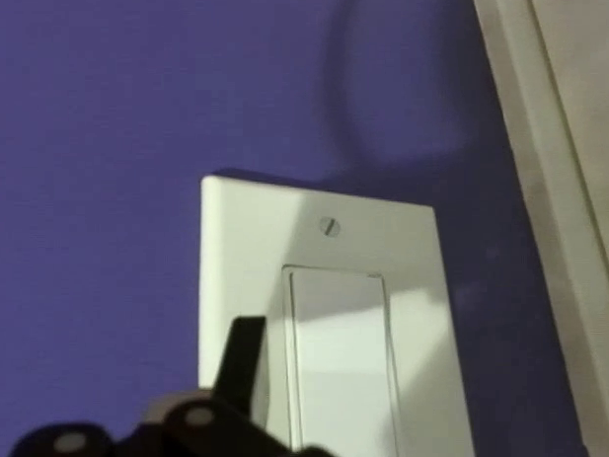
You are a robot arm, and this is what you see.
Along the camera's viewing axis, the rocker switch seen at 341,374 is 202 mm out.
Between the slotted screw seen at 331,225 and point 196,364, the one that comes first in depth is point 196,364.
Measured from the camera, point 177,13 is 246 mm away.
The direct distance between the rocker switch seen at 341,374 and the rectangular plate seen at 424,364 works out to 28 mm.
